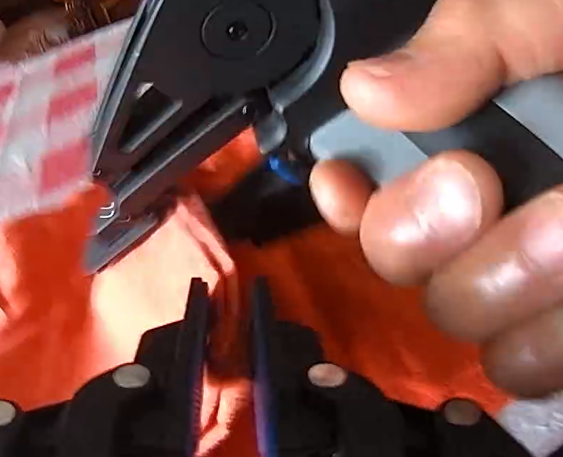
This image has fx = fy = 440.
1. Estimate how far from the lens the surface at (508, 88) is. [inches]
About 3.2 in from the camera.
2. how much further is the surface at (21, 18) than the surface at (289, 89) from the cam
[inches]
It's 41.5 in deeper.
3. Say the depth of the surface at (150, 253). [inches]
Roughly 6.4 in from the viewpoint.
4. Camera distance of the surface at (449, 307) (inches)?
Somewhere near 3.1 in.
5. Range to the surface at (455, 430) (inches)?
It's 2.7 in away.
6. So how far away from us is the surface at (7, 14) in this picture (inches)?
About 44.4 in from the camera.
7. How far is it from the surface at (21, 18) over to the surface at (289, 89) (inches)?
It's about 59.5 in.
